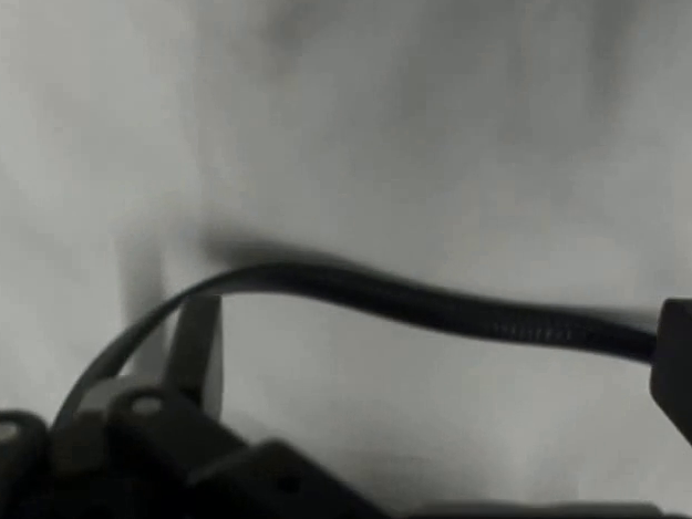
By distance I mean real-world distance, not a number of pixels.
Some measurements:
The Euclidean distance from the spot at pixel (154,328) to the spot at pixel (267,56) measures 10.0 centimeters.
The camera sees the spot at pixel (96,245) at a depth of 26.7 centimeters.
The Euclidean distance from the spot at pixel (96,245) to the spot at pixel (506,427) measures 16.0 centimeters.
